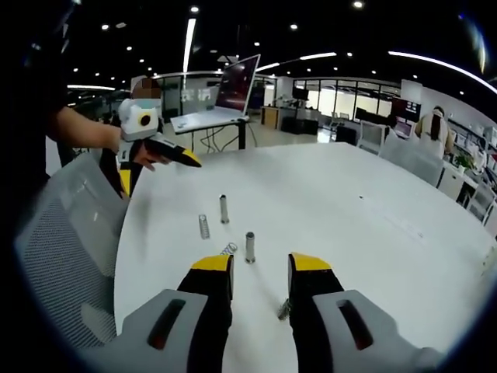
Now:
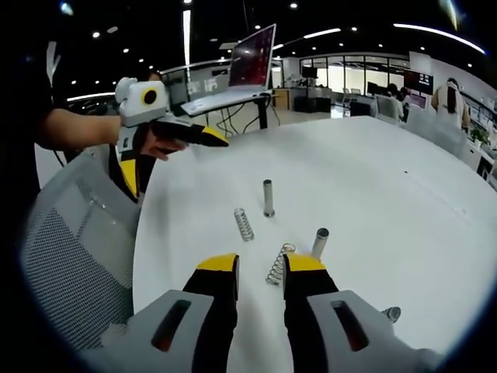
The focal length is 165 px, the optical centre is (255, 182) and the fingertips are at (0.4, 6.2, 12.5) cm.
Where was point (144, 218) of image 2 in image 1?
[130, 219]
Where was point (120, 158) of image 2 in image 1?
[119, 167]
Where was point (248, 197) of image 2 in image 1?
[212, 208]
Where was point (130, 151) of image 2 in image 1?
[127, 162]
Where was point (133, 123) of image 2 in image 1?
[130, 138]
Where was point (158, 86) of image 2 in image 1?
[152, 112]
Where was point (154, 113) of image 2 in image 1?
[147, 132]
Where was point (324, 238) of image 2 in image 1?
[251, 240]
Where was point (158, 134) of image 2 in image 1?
[149, 149]
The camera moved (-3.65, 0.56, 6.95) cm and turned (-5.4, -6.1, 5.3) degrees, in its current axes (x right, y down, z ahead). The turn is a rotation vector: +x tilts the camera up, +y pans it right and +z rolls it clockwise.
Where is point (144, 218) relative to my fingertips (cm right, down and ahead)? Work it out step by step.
Same point in image 1: (130, 219)
Lens distortion: too large to triangulate
Estimated depth ≈ 25.0 cm
Right of the camera ≈ -20.5 cm
Down from the camera ≈ 6.7 cm
Offset = (right, down, depth) − fingertips = (-20.5, 6.7, 25.0) − (0.4, 6.2, 12.5) = (-20.9, 0.5, 12.5) cm
Between the fingers? no
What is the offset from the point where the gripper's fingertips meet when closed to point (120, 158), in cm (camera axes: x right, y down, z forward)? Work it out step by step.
Same point in image 1: (119, 167)
Lens distortion: too large to triangulate
Estimated depth ≈ 15.6 cm
Right of the camera ≈ -17.2 cm
Down from the camera ≈ -3.0 cm
Offset = (right, down, depth) − fingertips = (-17.2, -3.0, 15.6) − (0.4, 6.2, 12.5) = (-17.6, -9.2, 3.1) cm
Between the fingers? no
